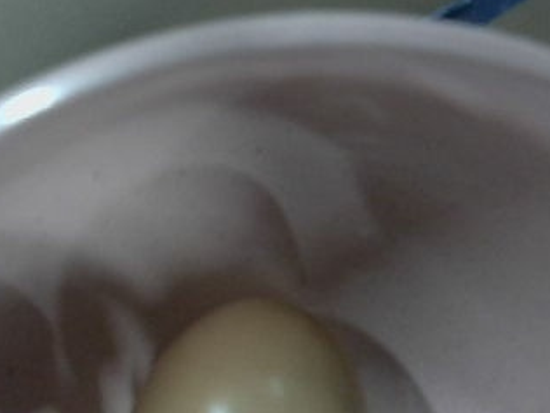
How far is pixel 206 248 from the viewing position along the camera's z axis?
15.6 centimetres

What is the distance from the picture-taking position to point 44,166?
0.136 m

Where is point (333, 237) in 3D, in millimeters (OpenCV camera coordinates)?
(11, 6, 156)

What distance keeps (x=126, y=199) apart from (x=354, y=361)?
5.5 cm

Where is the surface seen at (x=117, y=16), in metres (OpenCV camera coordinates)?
(-0.031, -0.037, 0.155)

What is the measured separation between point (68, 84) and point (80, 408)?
0.209ft

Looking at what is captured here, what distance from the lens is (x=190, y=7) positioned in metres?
0.155

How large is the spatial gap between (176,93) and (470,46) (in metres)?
0.051

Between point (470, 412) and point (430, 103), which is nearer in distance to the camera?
point (430, 103)

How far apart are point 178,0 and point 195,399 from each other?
0.246 ft

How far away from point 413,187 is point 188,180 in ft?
0.137

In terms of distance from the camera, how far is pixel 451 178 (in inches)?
5.77

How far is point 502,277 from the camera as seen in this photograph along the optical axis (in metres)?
0.155

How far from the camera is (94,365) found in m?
0.159

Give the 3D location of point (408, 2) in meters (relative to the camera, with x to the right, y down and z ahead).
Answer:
(0.026, -0.040, 0.156)

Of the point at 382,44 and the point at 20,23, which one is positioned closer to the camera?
the point at 382,44

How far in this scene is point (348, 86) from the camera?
0.133 m

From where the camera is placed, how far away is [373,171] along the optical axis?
0.489 ft

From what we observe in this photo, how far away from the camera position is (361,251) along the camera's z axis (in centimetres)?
15.7

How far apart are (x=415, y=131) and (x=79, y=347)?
0.076 m

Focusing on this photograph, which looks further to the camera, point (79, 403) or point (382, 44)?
point (79, 403)
